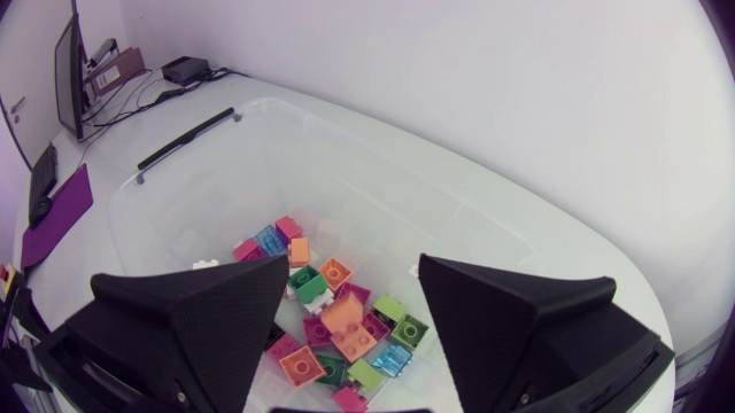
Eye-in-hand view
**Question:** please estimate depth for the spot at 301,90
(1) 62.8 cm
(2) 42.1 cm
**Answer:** (1)

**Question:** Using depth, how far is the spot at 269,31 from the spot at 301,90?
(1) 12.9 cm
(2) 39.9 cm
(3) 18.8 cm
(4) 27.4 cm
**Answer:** (3)

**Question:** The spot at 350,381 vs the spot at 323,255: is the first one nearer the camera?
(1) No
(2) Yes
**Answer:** (2)

